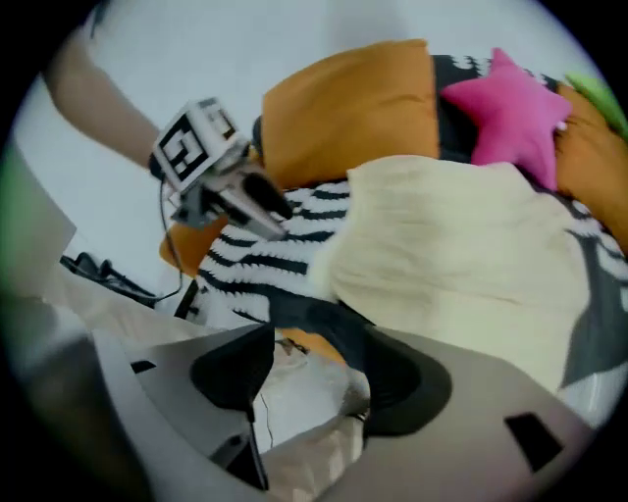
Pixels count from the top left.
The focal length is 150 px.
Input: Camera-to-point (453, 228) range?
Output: 17.7 cm.
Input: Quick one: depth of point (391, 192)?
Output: 26.4 cm.
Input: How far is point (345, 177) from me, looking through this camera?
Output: 34.3 cm.
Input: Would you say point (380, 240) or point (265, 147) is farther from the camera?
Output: Point (265, 147).
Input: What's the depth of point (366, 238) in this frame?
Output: 23.3 cm.
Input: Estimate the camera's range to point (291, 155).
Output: 37.6 cm.
